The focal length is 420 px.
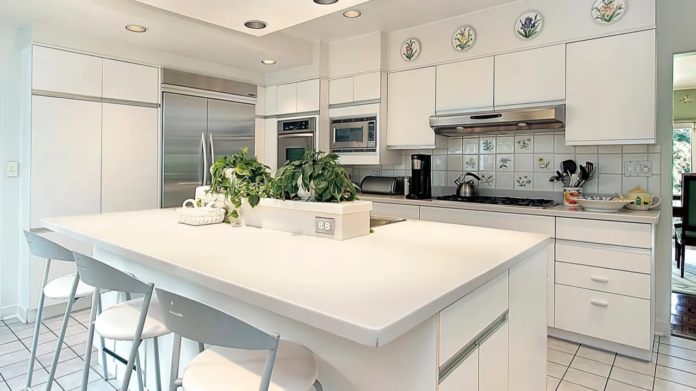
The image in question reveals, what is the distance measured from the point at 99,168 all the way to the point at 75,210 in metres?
0.37

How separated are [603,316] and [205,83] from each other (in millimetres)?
3678

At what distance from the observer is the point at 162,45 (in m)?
3.45

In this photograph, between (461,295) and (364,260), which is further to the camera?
(364,260)

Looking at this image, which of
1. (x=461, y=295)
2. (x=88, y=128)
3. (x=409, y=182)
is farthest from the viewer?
(x=409, y=182)

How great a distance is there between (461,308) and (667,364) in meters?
2.19

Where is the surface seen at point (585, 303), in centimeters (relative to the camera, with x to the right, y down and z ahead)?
(153, 70, 270)

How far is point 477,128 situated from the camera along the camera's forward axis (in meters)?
3.46

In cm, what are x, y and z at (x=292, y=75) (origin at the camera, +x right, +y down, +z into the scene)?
(-58, -124, 434)

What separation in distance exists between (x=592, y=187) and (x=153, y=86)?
3630 mm

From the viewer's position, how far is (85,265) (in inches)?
59.1

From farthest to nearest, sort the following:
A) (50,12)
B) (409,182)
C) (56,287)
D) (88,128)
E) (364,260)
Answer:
(409,182)
(88,128)
(50,12)
(56,287)
(364,260)

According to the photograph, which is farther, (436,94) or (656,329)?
(436,94)

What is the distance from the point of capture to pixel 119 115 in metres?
3.39

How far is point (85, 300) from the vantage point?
3348 mm

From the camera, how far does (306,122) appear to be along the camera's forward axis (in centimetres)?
426

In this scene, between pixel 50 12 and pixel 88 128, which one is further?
pixel 88 128

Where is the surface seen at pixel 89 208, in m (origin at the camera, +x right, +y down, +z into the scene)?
(-2.00, 0.10, 3.26)

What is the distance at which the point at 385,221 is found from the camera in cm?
231

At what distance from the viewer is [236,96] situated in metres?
4.23

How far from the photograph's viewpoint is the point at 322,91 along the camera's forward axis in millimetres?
4160

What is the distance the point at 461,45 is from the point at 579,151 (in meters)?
1.24

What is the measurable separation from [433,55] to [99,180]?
2.91 meters
